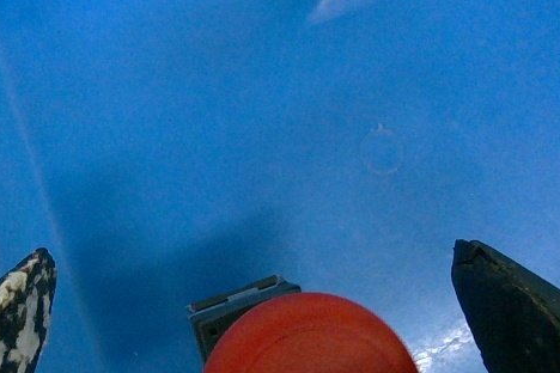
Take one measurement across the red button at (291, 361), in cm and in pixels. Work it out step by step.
Real size ≈ 3.3 cm
Edge pixels: (207, 361), (413, 361)
Apparent size = 413 - 207 = 206 px
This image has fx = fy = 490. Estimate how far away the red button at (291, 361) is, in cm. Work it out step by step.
Distance = focal length × real size / apparent size = 490 × 3.3 / 206 = 7.8 cm
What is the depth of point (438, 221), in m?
0.16
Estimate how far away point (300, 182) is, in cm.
15.6
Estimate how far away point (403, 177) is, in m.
0.16
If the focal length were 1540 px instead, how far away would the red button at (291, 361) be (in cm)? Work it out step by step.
Distance = focal length × real size / apparent size = 1540 × 3.3 / 206 = 24.7 cm
